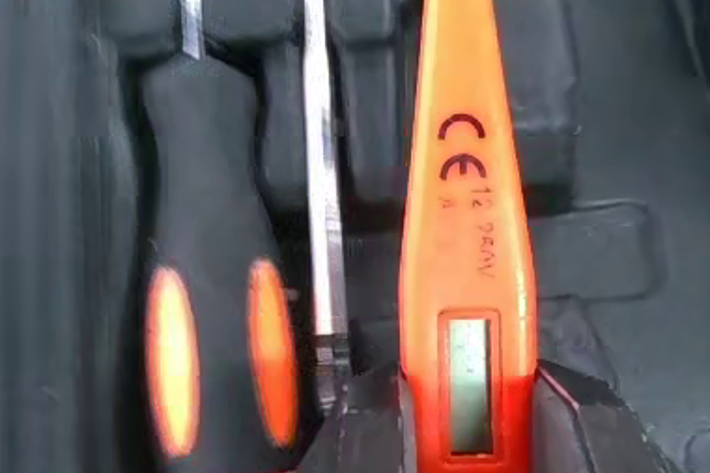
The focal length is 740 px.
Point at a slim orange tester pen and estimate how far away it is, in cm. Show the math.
Location: (460, 253)
Endpoints: (398, 312), (536, 310)
Size in the image = √((536 − 398)² + (312 − 310)²) = 138 px
Actual size ≈ 1.7 cm
Distance = focal length × actual size ÷ size in the image = 740 × 1.7 ÷ 138 = 9.1 cm
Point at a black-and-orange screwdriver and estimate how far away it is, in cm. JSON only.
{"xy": [212, 402], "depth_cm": 11.5}
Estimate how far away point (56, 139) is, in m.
0.122
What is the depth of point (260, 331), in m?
0.120
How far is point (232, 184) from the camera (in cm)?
12.7
